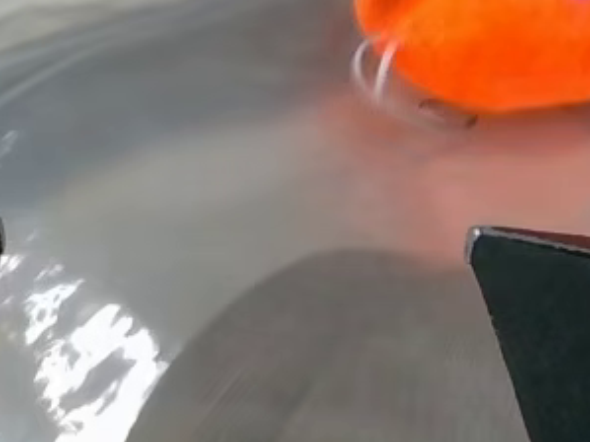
camera proximity the surface at column 115, row 172 vs the surface at column 275, row 352 ... the surface at column 275, row 352
